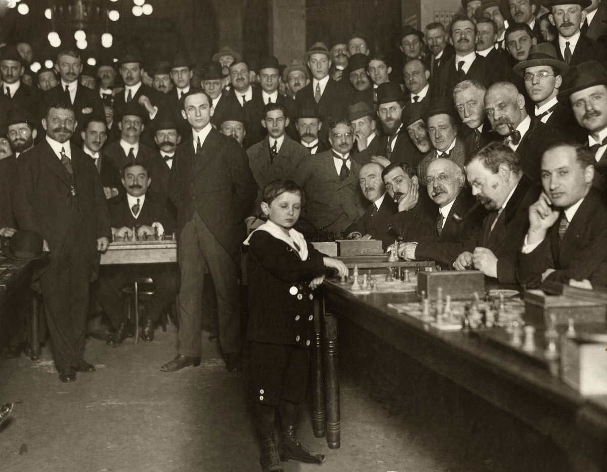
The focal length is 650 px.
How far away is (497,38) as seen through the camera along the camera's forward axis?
7250mm

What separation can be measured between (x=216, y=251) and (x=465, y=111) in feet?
7.99

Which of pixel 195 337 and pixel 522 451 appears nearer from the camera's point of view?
pixel 522 451

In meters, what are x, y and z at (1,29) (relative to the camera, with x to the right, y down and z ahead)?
(-5.08, -3.47, 10.97)

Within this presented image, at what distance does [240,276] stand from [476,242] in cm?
258

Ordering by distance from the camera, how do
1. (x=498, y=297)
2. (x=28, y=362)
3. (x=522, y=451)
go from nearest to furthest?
(x=498, y=297)
(x=522, y=451)
(x=28, y=362)

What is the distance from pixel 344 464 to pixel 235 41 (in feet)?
41.0

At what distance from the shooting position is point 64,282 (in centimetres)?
573

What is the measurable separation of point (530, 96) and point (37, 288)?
179 inches

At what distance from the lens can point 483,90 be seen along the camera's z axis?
213 inches

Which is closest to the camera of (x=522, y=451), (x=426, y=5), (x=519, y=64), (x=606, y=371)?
(x=606, y=371)

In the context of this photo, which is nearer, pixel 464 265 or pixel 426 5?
pixel 464 265

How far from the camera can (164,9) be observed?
1436 centimetres

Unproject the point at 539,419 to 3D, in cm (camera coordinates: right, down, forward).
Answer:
(63, 49, 173)

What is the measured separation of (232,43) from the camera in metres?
14.6

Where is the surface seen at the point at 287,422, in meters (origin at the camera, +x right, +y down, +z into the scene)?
(-0.09, 1.05, 3.67)

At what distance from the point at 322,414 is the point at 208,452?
729mm

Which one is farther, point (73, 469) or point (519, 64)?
point (519, 64)

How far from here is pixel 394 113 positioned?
695 centimetres

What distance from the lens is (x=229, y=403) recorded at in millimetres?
4773

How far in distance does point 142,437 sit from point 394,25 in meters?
8.90

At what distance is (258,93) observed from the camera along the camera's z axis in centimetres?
836

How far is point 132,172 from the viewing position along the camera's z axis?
725cm
